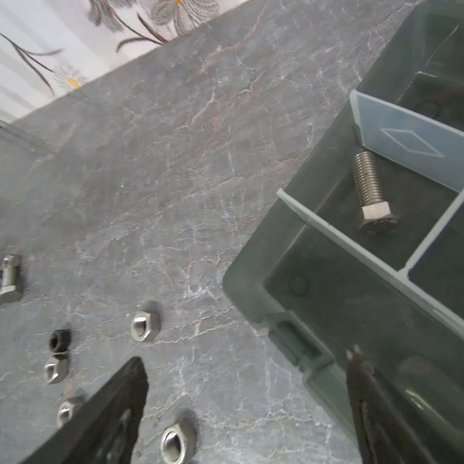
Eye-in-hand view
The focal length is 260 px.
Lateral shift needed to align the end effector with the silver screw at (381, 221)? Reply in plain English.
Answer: About 0.081 m right.
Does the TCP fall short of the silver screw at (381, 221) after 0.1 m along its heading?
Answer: No
